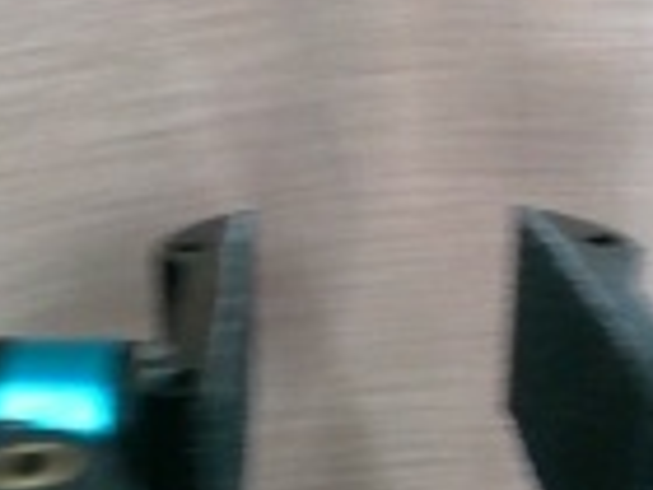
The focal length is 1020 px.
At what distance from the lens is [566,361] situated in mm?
96

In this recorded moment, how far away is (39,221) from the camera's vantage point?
0.15 m

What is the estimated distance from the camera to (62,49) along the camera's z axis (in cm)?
16.0

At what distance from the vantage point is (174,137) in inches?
6.26

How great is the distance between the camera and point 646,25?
0.19 m

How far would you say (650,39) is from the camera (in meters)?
0.19
